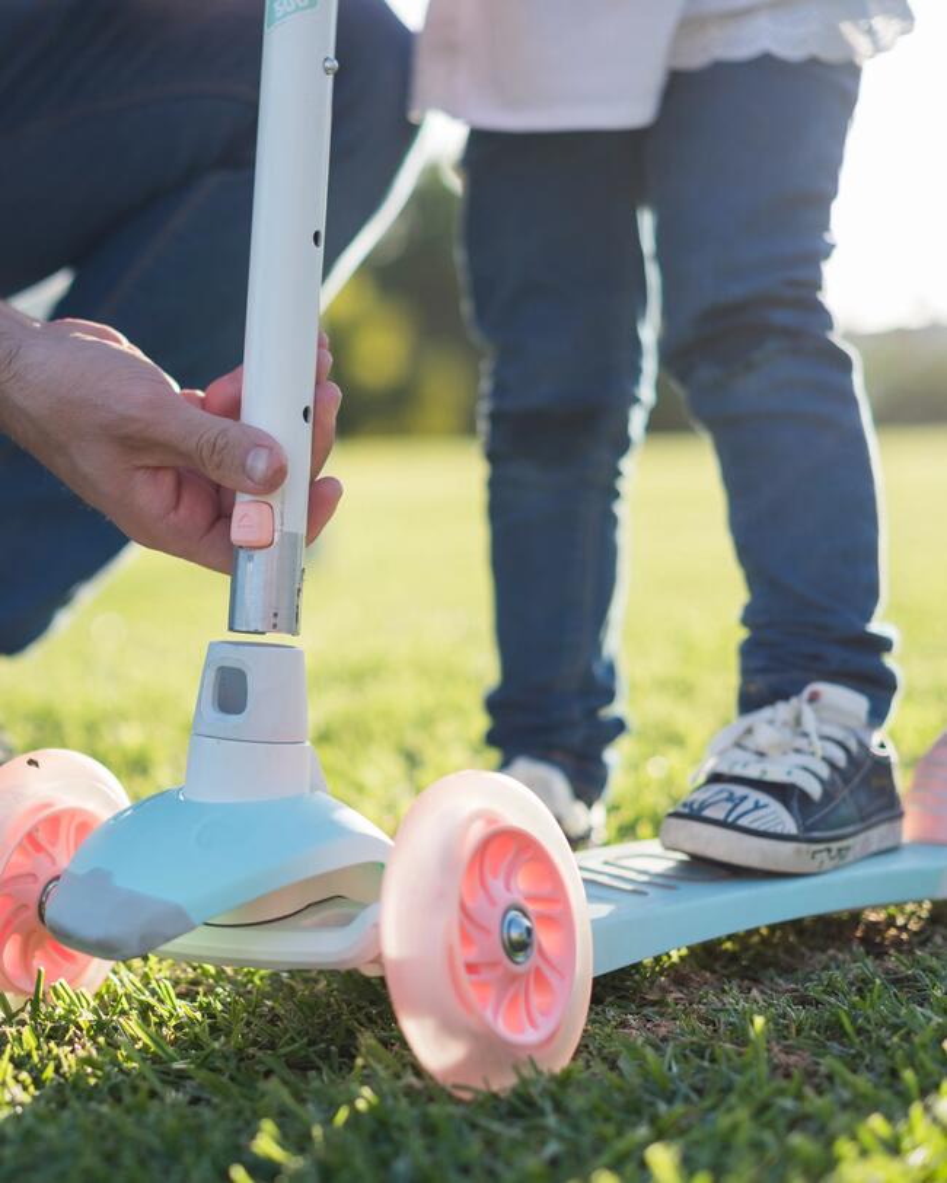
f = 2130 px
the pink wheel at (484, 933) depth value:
0.94 metres.
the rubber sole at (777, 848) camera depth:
1.15 metres.
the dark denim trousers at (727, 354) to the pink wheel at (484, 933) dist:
0.45 metres.
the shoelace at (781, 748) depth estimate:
1.19 metres.
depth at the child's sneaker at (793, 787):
1.17 metres.
